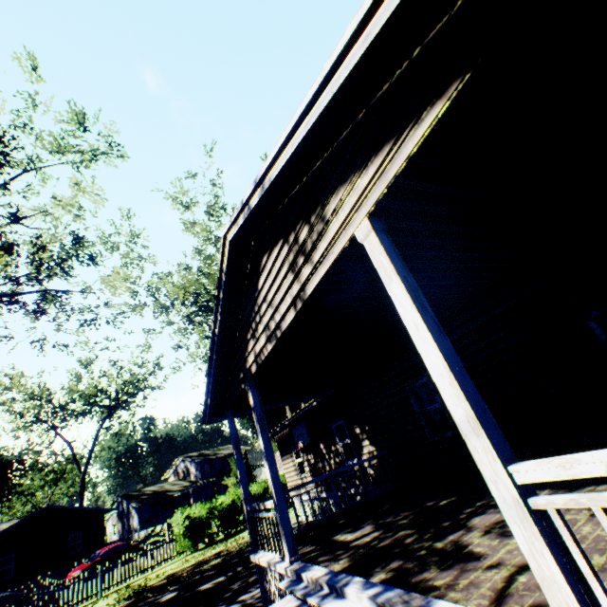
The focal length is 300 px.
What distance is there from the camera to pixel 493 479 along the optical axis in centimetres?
217

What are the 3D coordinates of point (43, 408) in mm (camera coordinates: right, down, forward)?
(-38307, 15420, 44656)

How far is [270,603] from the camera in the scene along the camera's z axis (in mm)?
6781

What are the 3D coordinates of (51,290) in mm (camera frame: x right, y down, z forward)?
(-12355, -628, 14891)

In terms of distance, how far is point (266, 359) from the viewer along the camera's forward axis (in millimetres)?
6047

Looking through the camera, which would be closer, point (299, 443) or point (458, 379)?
point (458, 379)

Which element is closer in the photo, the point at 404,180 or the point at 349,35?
the point at 349,35

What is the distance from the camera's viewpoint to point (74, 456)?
4538 cm

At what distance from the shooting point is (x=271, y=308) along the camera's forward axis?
5.49m

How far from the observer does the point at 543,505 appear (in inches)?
76.9

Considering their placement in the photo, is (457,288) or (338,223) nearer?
(338,223)

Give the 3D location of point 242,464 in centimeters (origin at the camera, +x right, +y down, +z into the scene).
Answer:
(-166, 436, 823)

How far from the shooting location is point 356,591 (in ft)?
11.7

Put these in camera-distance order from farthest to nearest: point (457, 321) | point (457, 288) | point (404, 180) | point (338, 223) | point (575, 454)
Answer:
point (457, 321), point (457, 288), point (338, 223), point (404, 180), point (575, 454)

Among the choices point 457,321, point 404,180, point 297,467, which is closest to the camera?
point 404,180

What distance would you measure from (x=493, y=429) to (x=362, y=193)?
7.97 feet

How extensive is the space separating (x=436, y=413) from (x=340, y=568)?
8437mm

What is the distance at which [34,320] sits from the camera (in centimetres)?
1655

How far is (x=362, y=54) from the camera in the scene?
234cm

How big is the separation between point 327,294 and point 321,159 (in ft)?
5.84

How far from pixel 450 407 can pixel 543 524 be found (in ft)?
2.81

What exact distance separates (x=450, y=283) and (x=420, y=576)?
4294 mm

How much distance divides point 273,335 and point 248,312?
1405mm
